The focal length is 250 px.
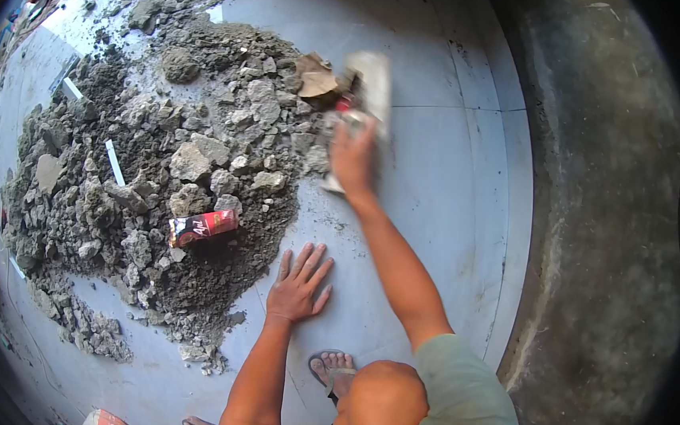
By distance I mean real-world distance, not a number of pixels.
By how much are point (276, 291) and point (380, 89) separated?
0.432 meters

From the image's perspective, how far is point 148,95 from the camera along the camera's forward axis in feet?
0.988

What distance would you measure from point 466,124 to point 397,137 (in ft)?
0.801

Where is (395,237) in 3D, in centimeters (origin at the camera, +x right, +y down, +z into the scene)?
(8.2, 3.6, 35.4)

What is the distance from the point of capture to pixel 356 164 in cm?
35.3

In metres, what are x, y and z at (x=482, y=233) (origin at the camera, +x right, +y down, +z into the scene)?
(0.437, 0.059, 0.661)

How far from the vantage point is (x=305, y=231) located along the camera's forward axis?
1.524 feet

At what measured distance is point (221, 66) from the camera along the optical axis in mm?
345

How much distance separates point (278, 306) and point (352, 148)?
0.323m

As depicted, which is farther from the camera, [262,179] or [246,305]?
[246,305]

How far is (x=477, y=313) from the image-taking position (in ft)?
2.452

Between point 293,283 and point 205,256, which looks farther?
point 293,283

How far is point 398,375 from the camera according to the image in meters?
0.219

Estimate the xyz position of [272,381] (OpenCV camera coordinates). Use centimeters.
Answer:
(-9.3, 24.1, 27.8)

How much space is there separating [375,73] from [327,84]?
11.1 cm

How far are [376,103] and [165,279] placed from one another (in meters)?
0.496

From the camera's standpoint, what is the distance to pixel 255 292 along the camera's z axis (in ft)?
1.478

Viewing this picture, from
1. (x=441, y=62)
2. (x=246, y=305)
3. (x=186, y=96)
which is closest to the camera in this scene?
(x=186, y=96)

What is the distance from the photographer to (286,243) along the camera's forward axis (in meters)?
0.455

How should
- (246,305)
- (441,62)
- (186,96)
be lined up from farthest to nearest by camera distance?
(441,62)
(246,305)
(186,96)

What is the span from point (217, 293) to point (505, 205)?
85.9 cm

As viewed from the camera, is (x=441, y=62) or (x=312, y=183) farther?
(x=441, y=62)

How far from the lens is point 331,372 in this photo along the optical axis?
0.500 m
